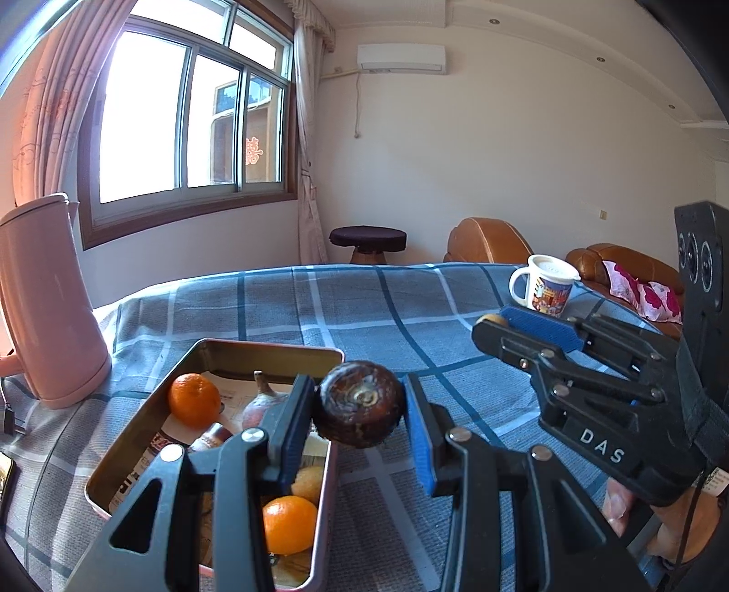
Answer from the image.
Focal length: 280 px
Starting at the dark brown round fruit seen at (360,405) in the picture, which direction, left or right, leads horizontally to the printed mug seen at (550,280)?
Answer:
Right.
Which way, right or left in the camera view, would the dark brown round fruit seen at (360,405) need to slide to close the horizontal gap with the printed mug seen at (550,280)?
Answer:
Right.
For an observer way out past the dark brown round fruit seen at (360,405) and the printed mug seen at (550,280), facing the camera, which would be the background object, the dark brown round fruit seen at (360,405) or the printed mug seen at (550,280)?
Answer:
The dark brown round fruit.
